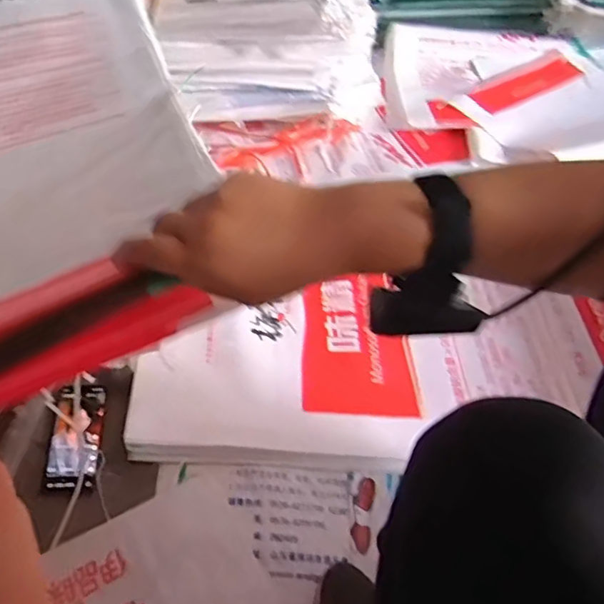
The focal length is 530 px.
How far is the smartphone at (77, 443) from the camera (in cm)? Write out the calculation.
Opposite edges: (84, 379), (68, 492)
True span parallel to the image plane ≈ 17.2 cm
Span in the image = √((84 - 68)² + (492 - 379)²) = 114 px
Distance = focal length · true span / span in the image = 530 · 17.2 / 114 = 80.0 cm
